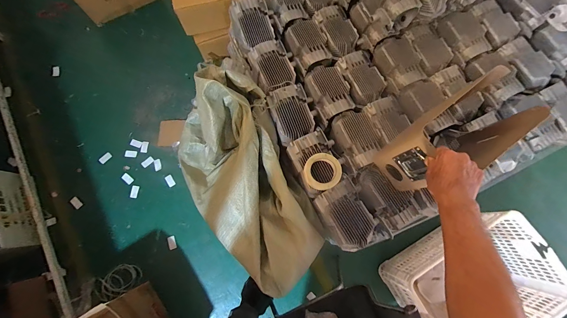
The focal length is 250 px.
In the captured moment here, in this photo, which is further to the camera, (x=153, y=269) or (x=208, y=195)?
(x=153, y=269)

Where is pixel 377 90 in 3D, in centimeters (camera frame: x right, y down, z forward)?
(33.4, -24.2, 89.9)

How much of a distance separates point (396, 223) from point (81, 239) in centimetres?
147.1

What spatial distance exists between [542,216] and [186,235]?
2072mm

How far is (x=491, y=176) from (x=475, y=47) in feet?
1.60

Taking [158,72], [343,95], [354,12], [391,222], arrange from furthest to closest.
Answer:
[158,72], [354,12], [343,95], [391,222]

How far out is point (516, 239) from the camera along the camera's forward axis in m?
1.17

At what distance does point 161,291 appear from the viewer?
127.1cm

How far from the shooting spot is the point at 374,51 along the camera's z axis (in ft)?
3.23

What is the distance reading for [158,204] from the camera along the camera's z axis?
133.9 centimetres

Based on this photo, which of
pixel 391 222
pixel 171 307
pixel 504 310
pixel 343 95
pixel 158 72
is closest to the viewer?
pixel 504 310

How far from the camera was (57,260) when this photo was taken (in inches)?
47.40

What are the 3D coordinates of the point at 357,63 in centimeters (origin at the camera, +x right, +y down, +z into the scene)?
(27.0, -34.8, 92.6)

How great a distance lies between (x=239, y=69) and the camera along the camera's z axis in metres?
1.02

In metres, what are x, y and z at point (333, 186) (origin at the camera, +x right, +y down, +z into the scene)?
(0.153, 0.086, 0.780)

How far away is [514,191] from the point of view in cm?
153.9

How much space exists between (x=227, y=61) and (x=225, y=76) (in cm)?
36.0

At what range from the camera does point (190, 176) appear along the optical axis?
943 mm

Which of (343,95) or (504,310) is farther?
(343,95)

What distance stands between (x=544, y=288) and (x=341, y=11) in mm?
1496

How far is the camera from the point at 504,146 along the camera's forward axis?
54.0 centimetres

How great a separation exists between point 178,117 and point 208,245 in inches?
30.10

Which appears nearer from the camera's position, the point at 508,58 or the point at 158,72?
the point at 508,58
